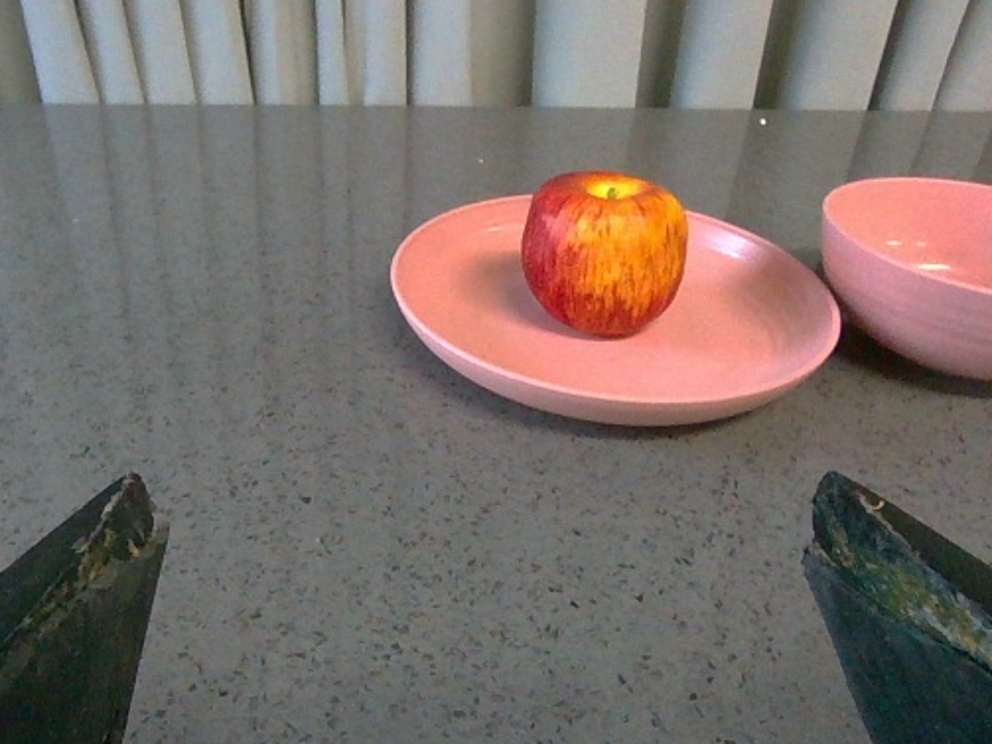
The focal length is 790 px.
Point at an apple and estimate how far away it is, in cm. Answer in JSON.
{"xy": [604, 249], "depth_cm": 31.8}
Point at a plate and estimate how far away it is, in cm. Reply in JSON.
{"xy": [497, 330], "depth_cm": 35.8}
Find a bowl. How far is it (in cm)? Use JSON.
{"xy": [931, 297], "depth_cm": 29.7}
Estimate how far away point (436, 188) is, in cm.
53.8
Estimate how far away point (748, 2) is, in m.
0.666
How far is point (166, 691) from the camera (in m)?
0.203
